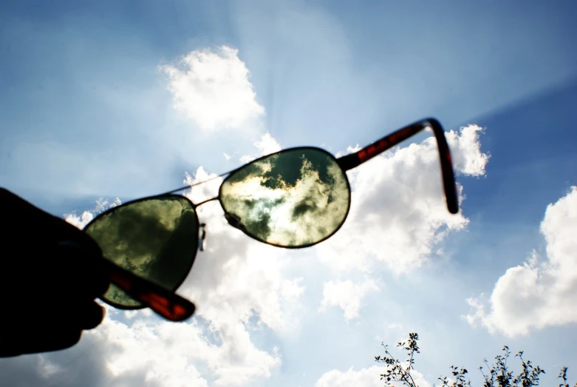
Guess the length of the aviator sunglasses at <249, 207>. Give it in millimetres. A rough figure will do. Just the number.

166

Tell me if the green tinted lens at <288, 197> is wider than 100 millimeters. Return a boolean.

false

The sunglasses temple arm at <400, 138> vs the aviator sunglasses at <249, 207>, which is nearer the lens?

sunglasses temple arm

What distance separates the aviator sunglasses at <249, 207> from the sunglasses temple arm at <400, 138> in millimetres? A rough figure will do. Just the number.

77

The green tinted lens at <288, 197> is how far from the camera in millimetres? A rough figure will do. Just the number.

177

